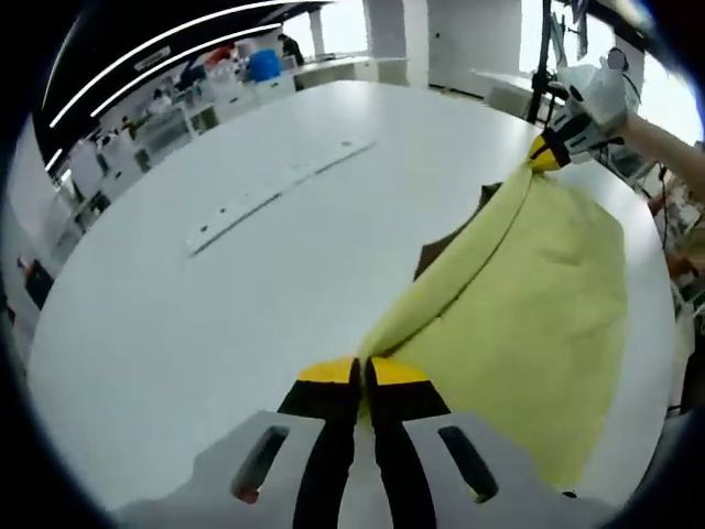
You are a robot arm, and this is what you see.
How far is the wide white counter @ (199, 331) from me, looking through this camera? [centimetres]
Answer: 15.0 centimetres, roughly.
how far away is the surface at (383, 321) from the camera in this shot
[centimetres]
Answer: Estimated at 12.9 centimetres.
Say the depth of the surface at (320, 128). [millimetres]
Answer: About 378 millimetres from the camera.
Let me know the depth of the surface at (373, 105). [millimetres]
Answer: Maybe 462 millimetres.
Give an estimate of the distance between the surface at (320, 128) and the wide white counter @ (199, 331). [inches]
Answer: Looks like 14.9 inches.
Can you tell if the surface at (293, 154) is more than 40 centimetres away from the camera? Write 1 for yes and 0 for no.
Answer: 0
